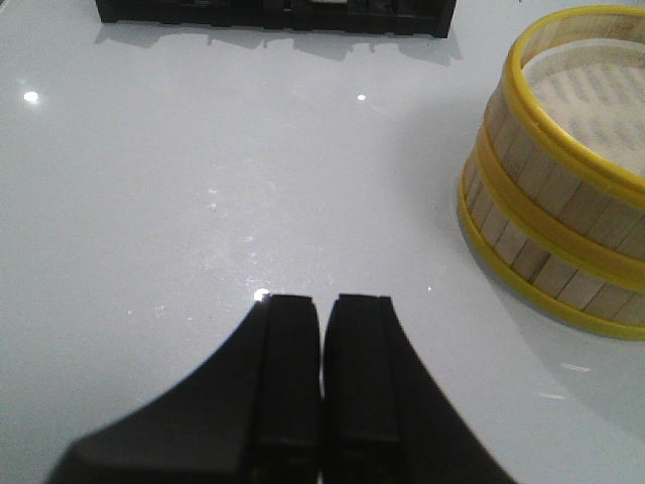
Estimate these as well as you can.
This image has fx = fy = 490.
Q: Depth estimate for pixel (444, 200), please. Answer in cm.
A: 42 cm
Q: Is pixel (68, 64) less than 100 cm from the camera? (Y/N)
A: Y
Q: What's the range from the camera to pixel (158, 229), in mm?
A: 386 mm
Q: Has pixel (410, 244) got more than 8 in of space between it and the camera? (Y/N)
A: Y
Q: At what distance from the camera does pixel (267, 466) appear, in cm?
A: 7 cm
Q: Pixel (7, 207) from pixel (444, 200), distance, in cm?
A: 35 cm
